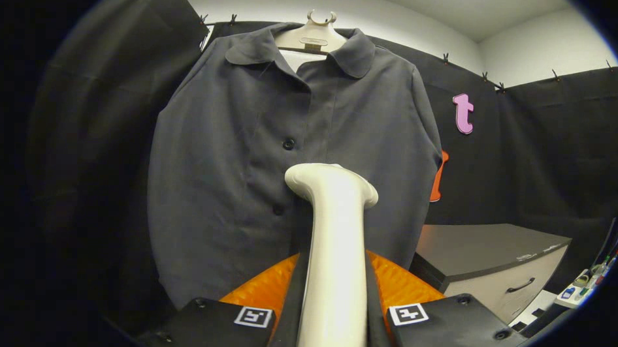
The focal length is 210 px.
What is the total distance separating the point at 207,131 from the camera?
26.9 cm

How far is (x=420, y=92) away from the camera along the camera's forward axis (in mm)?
311

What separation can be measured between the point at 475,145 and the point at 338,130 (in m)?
1.167

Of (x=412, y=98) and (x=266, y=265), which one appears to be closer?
(x=266, y=265)

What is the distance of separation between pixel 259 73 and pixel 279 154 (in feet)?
0.491

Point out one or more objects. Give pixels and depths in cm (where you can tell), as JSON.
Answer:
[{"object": "drawer handle", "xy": [527, 284]}, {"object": "pale hanger", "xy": [311, 38]}, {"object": "dark grey buttoned shirt", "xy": [236, 146], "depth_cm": 27.7}, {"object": "garment steamer", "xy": [333, 231], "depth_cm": 12.5}]

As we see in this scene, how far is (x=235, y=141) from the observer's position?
0.277m

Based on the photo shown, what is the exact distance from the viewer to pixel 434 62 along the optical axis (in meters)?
1.006

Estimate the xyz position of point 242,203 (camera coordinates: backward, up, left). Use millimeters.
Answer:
(-267, -44, 88)

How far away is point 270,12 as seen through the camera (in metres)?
1.356

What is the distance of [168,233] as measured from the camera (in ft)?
0.782

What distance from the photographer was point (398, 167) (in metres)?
0.292

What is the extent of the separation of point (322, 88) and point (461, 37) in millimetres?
2783

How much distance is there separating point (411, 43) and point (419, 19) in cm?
58.6

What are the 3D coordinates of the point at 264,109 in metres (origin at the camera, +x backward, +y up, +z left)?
(-0.282, 0.102, 0.064)

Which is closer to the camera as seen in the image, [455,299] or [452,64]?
[455,299]

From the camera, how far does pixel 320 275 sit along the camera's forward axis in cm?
9.9

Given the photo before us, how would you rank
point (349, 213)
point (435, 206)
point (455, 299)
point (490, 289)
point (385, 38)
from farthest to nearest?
point (385, 38) > point (435, 206) > point (490, 289) > point (349, 213) > point (455, 299)
